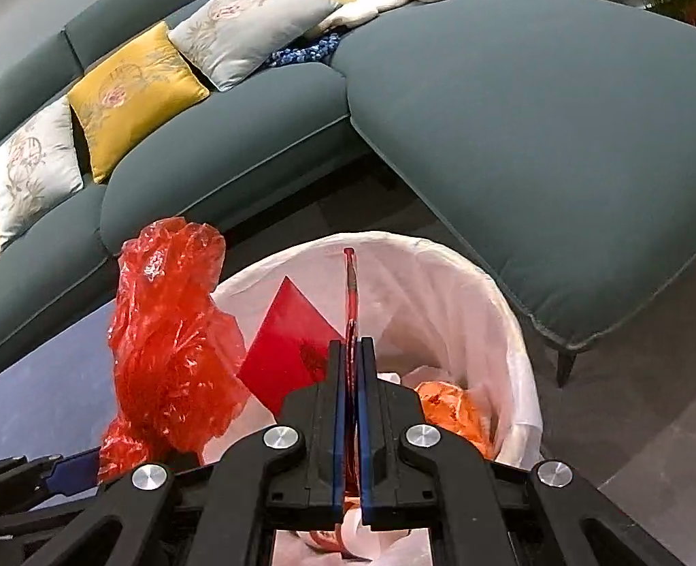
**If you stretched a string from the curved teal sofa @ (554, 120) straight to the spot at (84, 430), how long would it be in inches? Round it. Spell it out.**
Twenty-eight inches

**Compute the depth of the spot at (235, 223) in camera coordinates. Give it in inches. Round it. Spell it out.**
Forty inches

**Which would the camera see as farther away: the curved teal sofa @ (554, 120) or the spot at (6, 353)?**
The spot at (6, 353)

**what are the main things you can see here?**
sofa, cushions, lined trash bin, red plastic bag, red card, orange wrapper, black gripper

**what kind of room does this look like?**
a living room

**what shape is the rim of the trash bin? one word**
round

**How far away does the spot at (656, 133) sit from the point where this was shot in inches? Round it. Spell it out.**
Seventeen inches

